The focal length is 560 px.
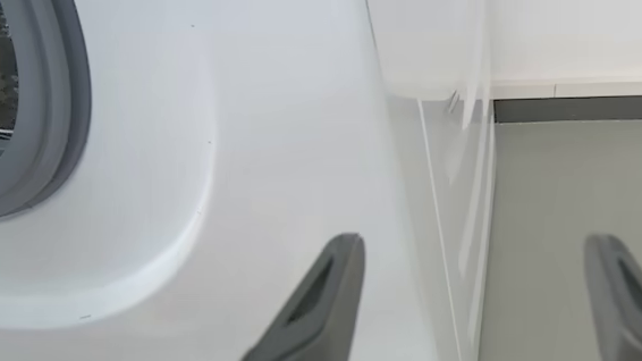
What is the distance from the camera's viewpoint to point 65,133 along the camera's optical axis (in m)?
0.324

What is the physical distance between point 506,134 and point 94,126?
2.279 feet

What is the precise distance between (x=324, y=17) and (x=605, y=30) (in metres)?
0.694

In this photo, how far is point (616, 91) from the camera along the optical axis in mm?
790

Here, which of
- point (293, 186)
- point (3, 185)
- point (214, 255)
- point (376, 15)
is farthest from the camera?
point (3, 185)

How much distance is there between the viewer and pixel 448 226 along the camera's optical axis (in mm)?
374

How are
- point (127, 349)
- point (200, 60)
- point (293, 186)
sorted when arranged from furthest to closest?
point (127, 349), point (293, 186), point (200, 60)

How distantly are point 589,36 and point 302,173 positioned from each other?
26.58 inches

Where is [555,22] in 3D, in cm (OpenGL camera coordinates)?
(33.8, 23.7, -77.8)

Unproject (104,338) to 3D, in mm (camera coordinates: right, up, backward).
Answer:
(-144, -109, -421)

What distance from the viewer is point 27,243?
0.409 meters

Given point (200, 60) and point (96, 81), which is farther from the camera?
point (96, 81)

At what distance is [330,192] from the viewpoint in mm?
271

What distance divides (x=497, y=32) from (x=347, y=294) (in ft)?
2.647

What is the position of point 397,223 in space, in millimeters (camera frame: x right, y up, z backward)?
(37, -20, -273)

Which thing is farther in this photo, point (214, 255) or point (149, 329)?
point (149, 329)

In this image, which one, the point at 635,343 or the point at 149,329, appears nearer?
the point at 635,343

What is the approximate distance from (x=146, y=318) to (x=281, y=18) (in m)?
0.242

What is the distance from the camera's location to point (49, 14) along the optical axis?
277mm

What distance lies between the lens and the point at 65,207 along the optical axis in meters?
0.372

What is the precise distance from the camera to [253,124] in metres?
0.258

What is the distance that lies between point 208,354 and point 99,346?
0.272 ft

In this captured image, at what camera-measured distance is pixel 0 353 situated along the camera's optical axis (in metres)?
0.480
